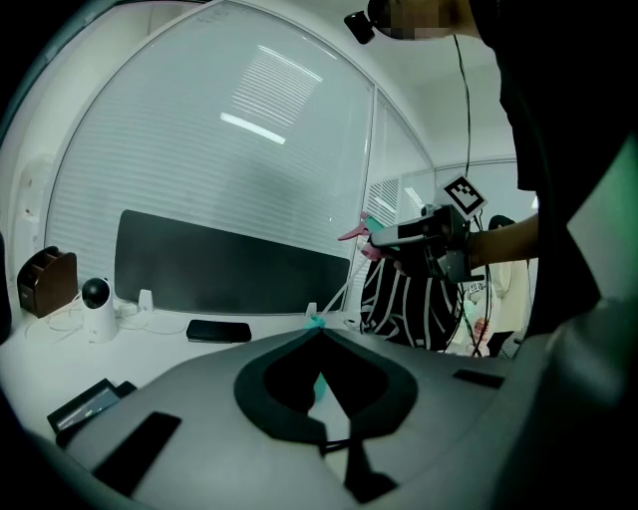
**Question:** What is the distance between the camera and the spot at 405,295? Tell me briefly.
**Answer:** Its depth is about 40.7 centimetres.

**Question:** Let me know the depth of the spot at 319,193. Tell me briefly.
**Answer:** The camera is 58.6 centimetres from the spot at 319,193.

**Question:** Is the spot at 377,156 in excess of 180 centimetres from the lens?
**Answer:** no

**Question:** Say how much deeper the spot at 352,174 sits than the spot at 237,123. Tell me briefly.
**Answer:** Estimated 31.4 centimetres.

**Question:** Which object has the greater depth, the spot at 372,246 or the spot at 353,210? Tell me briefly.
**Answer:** The spot at 353,210 is the farther one.

